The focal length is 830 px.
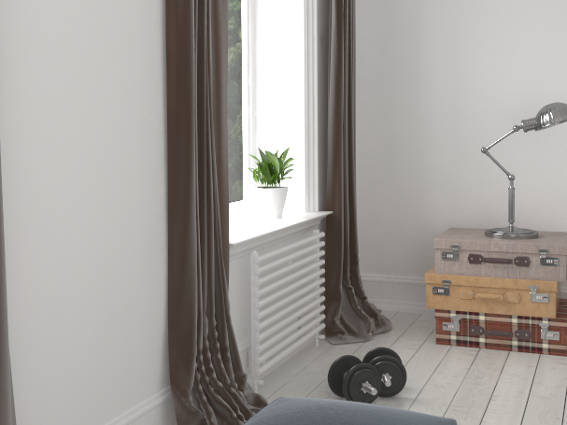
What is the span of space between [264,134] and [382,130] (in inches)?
37.1

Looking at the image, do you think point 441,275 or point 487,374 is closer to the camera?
point 487,374

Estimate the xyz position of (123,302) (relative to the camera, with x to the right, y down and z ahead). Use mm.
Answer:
(-521, 292, 2705)

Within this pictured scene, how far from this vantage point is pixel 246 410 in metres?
3.08

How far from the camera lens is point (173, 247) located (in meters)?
2.95

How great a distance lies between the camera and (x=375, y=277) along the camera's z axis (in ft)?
17.1

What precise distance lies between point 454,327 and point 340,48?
5.23 ft

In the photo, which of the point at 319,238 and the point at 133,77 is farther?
the point at 319,238

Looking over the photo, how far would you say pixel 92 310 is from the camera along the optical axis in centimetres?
254

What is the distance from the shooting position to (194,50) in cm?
298

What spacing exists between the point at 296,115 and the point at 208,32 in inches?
55.9

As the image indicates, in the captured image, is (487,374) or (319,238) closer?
(487,374)

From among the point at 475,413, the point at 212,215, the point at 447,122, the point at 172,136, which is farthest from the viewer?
the point at 447,122

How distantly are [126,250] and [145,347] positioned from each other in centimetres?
36

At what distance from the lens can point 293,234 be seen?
4.16 m

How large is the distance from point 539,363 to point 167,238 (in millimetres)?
2064

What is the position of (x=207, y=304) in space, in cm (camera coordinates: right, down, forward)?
(-28, 35, 312)

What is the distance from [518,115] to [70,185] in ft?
10.4

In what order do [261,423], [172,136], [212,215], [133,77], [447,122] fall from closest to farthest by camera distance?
1. [261,423]
2. [133,77]
3. [172,136]
4. [212,215]
5. [447,122]

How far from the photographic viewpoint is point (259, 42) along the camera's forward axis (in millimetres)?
4462

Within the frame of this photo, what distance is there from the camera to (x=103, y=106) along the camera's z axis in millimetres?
2541

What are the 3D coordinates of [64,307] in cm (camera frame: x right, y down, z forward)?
(-63, 28, 240)

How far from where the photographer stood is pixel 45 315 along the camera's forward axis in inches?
91.1
